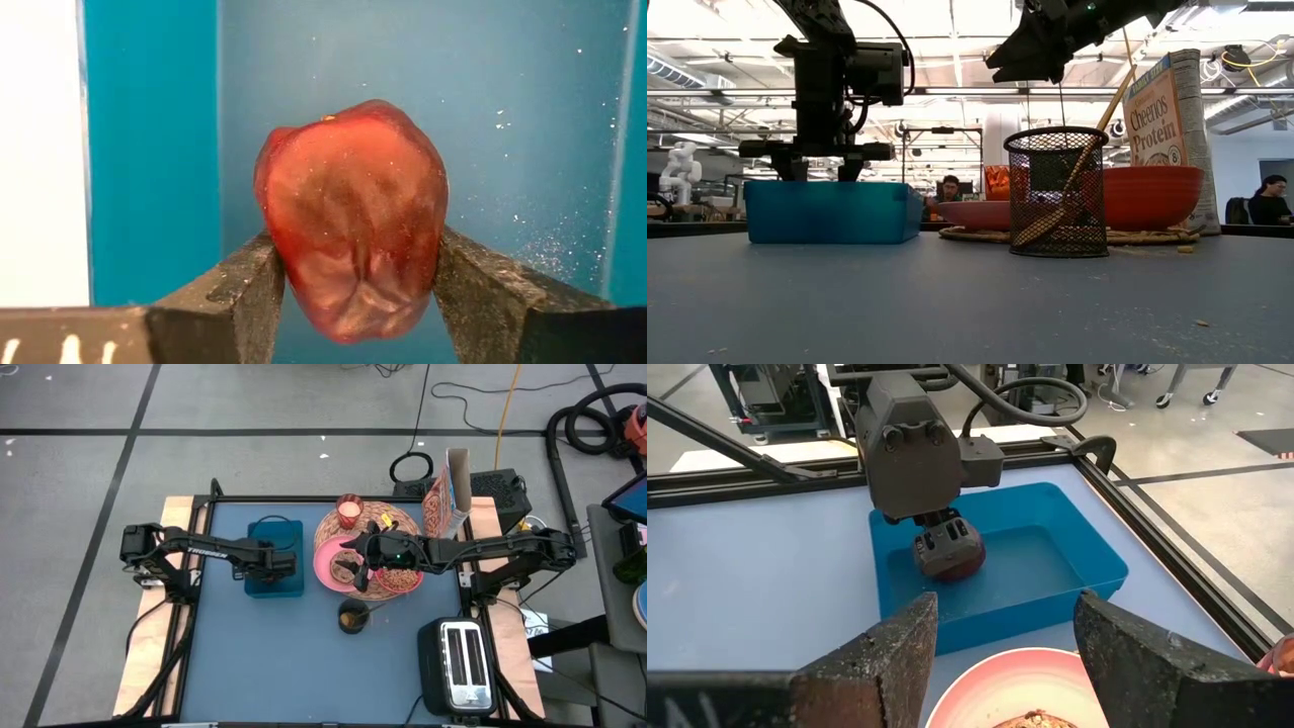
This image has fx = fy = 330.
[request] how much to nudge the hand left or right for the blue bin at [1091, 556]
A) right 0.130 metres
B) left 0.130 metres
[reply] A
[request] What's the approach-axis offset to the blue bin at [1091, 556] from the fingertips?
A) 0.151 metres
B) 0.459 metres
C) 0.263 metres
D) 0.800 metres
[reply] C
